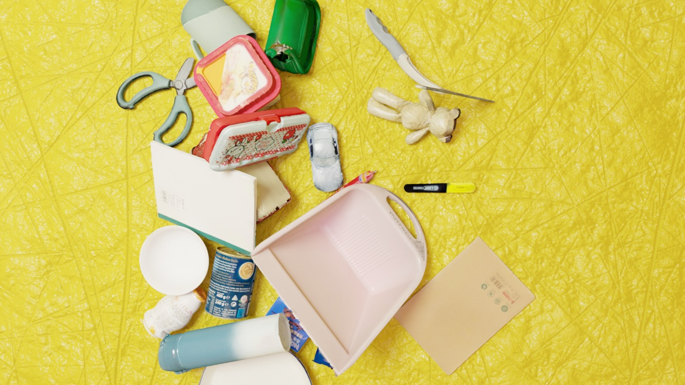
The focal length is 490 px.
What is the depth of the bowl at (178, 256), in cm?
85.0
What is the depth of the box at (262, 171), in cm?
81.7
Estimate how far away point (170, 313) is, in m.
0.823
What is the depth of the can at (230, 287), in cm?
84.3
